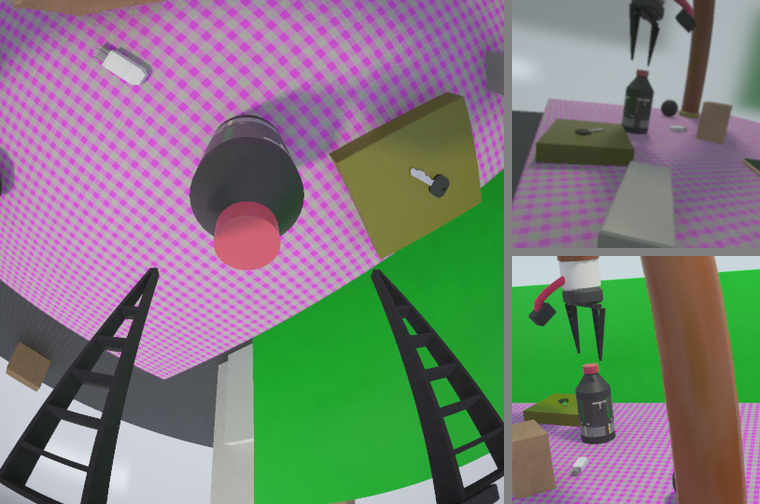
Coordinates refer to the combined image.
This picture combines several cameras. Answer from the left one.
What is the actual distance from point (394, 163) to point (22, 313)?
111.32 inches

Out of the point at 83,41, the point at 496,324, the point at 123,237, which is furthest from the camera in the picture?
the point at 496,324

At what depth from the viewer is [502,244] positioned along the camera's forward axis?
1.384 ft

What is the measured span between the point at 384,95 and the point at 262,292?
0.27 metres

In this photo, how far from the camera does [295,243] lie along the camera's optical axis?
30.2cm

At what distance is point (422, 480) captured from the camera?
28.7cm

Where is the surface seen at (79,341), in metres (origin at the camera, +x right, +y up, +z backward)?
(-1.555, -0.820, -2.027)

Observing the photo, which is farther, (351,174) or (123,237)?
(123,237)

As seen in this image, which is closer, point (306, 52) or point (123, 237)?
point (306, 52)

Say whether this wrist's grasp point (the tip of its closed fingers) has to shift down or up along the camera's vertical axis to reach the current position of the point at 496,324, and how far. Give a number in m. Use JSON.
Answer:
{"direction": "down", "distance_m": 0.130}

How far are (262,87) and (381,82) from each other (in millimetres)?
109

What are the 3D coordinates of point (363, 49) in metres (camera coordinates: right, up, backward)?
(0.098, 0.174, -0.176)

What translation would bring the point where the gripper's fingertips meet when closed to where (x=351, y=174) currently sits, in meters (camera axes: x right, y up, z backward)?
(0.081, 0.076, -0.111)

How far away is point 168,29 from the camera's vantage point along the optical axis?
0.16m

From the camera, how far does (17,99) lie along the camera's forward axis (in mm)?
178

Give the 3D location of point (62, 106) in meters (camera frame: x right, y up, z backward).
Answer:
(-0.185, 0.144, -0.193)

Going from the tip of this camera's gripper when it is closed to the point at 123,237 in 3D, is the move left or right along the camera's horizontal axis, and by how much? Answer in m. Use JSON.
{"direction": "left", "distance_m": 0.156}

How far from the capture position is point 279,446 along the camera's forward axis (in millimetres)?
537

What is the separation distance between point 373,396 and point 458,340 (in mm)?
209

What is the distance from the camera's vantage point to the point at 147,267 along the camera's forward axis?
320mm

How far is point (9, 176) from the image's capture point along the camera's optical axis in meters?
0.23

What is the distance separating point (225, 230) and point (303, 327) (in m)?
0.68

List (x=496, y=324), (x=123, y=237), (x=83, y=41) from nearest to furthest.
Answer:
(x=83, y=41) < (x=123, y=237) < (x=496, y=324)

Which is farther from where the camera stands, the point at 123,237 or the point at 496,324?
the point at 496,324

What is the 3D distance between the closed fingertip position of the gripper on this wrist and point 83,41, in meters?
0.26

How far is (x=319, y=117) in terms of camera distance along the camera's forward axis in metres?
0.22

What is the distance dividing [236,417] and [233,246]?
181.7cm
